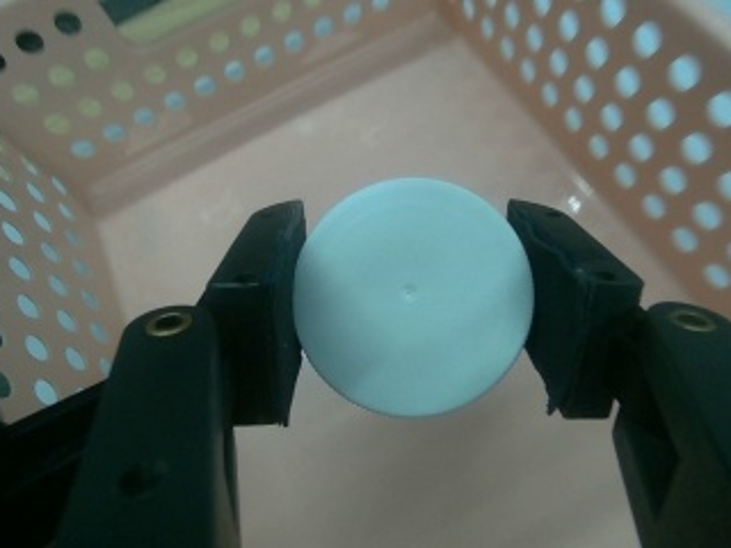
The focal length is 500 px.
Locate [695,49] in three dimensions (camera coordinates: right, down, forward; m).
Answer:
(0.086, -0.059, 0.126)

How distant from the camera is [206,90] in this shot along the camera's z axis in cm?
22.2

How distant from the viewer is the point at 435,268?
0.277ft

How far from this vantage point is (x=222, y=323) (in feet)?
0.248

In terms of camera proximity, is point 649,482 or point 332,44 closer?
point 649,482

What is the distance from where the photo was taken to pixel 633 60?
148 millimetres

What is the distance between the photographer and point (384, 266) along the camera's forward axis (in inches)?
3.36

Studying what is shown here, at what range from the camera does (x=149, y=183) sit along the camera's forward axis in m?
0.231

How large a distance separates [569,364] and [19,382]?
0.470 feet

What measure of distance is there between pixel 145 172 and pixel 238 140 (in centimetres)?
4.6

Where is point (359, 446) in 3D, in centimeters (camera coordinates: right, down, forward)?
(-0.2, 6.0, 17.4)

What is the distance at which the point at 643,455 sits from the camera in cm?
6.6

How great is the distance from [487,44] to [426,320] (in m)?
0.178

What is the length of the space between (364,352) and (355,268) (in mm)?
15

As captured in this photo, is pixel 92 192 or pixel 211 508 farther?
pixel 92 192

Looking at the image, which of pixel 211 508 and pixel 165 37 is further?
pixel 165 37

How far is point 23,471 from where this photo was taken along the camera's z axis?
0.209 feet

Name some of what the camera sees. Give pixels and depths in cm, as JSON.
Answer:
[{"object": "pale blue round cap", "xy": [414, 300], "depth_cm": 8.4}]
